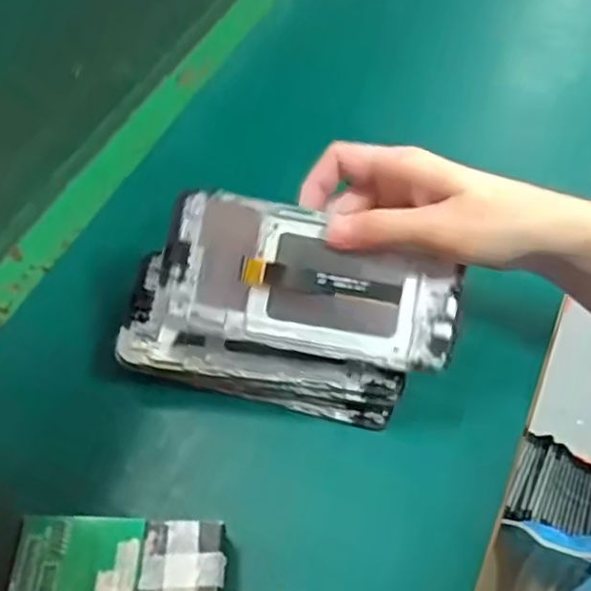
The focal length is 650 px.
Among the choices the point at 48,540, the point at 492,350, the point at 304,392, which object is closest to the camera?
the point at 48,540

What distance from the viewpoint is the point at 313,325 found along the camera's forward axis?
0.342m

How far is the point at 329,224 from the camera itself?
34.2 cm

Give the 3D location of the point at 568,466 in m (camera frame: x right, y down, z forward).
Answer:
(0.450, 0.282, 1.063)

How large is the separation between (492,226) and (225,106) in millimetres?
446

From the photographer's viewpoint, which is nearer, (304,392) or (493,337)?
(304,392)

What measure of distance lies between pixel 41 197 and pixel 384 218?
0.960ft

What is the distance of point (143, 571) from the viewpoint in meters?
0.301

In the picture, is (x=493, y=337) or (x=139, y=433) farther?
(x=493, y=337)

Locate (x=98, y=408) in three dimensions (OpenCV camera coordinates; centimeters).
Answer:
(-11.4, 6.5, 37.5)

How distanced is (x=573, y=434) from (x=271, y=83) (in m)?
0.853

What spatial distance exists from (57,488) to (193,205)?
0.564 feet

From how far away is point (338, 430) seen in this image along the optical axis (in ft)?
1.217

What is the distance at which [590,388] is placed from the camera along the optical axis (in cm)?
111.0

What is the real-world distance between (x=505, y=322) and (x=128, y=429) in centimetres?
24.5

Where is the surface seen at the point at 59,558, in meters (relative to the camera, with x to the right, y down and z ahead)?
(-0.109, 0.121, 0.300)

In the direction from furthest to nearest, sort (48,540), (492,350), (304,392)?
(492,350) > (304,392) > (48,540)

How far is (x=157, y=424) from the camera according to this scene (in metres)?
0.375

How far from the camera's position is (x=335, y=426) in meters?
0.372

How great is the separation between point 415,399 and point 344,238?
4.36 inches

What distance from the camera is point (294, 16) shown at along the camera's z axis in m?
0.592

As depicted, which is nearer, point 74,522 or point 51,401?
point 74,522

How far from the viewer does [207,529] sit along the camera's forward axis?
0.312m
